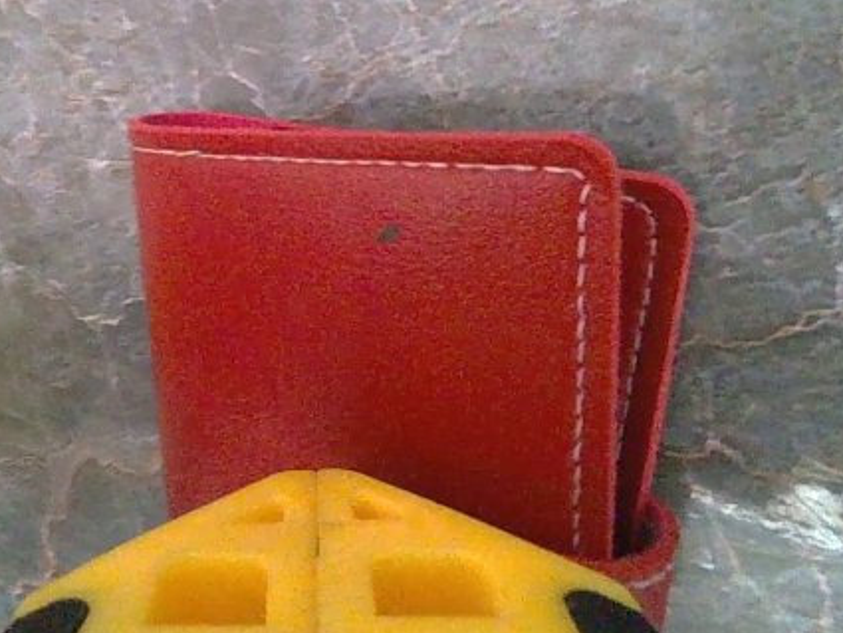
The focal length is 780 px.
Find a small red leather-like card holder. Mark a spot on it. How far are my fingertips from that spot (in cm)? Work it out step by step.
Where the fingertips would meet: pixel (320, 505), depth ≈ 9.3 cm
Small red leather-like card holder: pixel (417, 310), depth ≈ 9.2 cm
Ahead = object depth - fingertip depth = 9.2 - 9.3 = -0.1 cm
Right of the fingertips ≈ 1.1 cm
Down from the fingertips ≈ -2.4 cm
Total distance = √(ahead² + right² + down²) = √((-0.1)² + 1.1² + (-2.4)²) = 2.6 cm
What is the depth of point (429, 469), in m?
0.095
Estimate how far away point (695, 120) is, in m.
0.088
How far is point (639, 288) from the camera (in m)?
0.091
